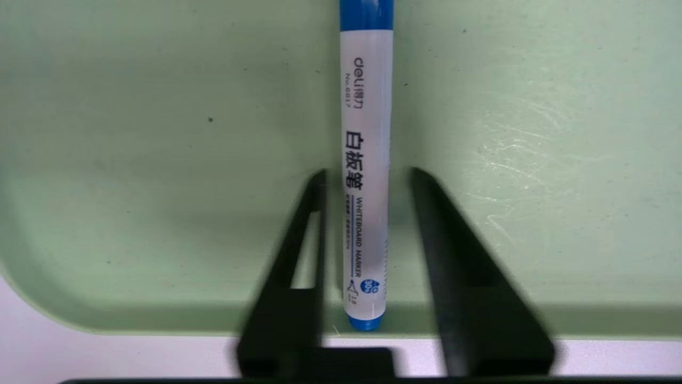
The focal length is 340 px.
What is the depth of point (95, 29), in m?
0.111
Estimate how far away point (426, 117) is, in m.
0.116
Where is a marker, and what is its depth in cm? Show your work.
Location: (365, 160)
Opposite edges: (342, 165), (389, 165)
Size in pixels = 389 - 342 = 47 px
Real size ≈ 1.5 cm
Depth = focal length · real size / size in pixels = 340 · 1.5 / 47 = 10.9 cm
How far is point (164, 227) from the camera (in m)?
0.138
